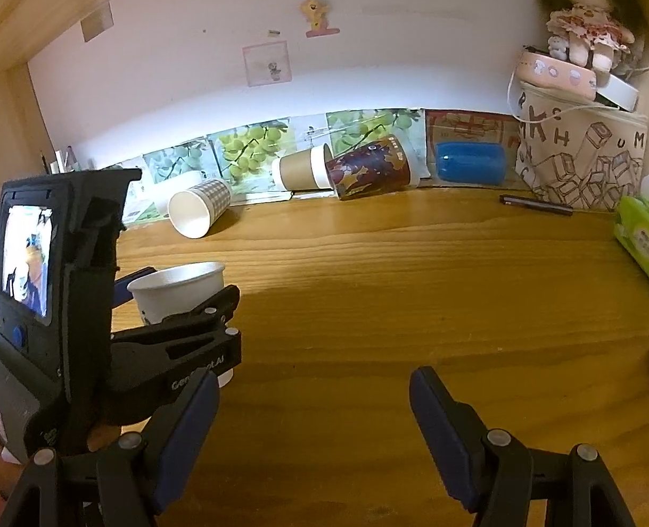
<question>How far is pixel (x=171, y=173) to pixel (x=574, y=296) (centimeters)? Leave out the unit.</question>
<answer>67.6</answer>
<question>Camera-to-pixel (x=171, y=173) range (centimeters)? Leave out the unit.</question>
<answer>58.6</answer>
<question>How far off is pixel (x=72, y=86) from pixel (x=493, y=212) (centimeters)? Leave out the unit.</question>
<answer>81.6</answer>
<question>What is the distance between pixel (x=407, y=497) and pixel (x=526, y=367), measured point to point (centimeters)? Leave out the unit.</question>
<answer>13.6</answer>
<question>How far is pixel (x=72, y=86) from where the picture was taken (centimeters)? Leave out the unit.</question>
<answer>46.4</answer>
